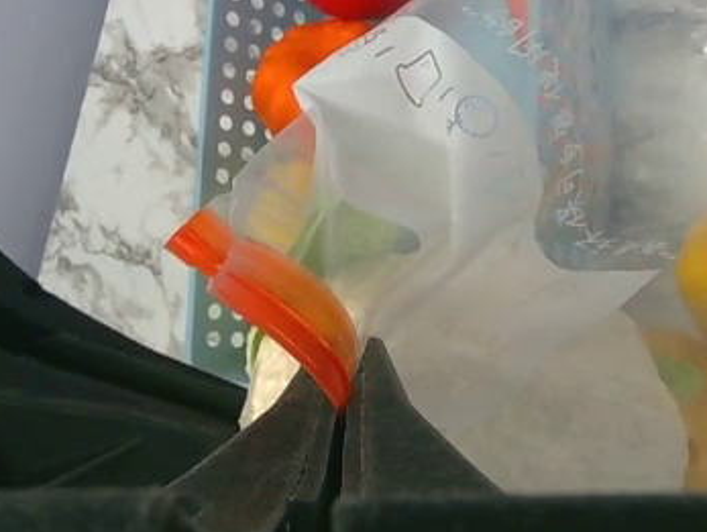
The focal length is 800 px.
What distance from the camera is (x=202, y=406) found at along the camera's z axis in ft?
0.789

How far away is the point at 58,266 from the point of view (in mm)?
715

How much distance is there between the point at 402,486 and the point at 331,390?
0.035m

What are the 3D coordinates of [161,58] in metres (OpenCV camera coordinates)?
(-0.149, -0.162, 0.625)

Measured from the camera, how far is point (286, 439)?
9.6cm

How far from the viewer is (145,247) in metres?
0.621

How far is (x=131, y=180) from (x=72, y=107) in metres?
0.166

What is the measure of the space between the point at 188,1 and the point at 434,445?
1.887ft

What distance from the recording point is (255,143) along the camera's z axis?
18.01 inches

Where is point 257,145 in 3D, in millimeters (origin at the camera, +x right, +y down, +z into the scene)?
(-54, -69, 458)

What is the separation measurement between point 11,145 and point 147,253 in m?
0.218

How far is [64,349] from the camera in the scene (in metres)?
0.233

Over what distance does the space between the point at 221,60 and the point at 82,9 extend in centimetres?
35.8

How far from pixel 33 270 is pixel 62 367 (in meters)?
0.595

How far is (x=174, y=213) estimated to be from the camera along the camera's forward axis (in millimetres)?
598

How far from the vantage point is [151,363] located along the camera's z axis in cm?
24.0

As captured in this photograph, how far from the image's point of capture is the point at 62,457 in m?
0.223

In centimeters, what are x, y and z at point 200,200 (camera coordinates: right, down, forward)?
(-8.3, -3.6, 44.1)
